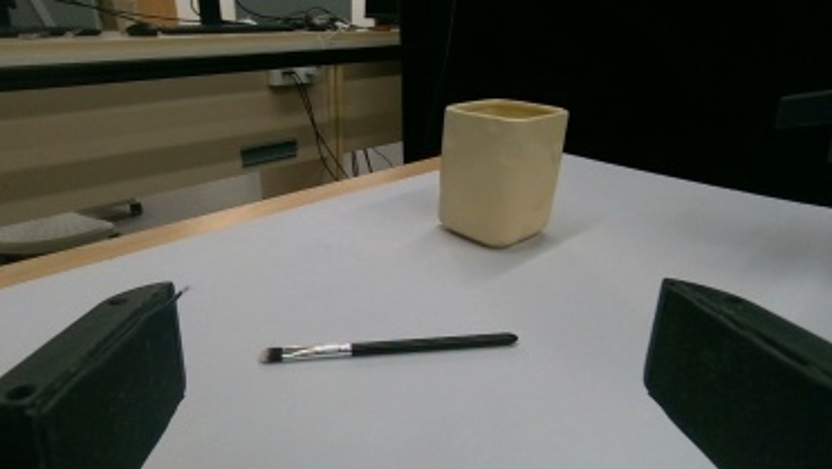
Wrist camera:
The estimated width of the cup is 9.8 centimetres.
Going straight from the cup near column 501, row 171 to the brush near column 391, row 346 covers 17.6 centimetres.
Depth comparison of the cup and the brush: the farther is the cup.
